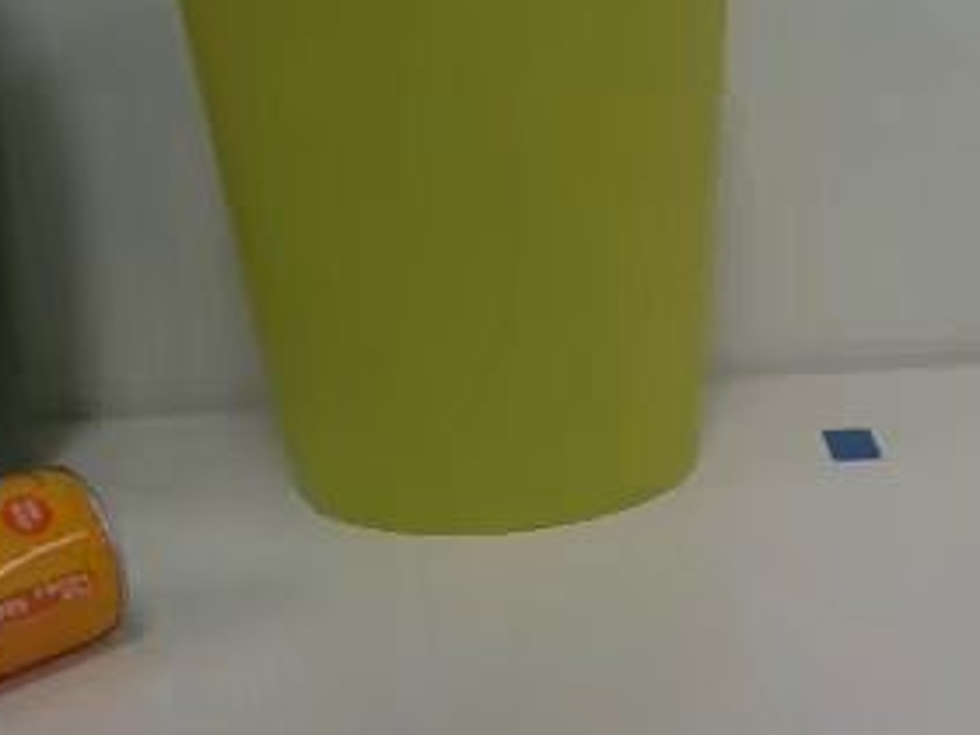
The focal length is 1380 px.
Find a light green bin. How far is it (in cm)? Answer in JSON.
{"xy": [449, 141], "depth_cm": 41.2}
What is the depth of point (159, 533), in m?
0.492
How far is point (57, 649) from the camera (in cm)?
38.9
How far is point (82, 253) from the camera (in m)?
0.614
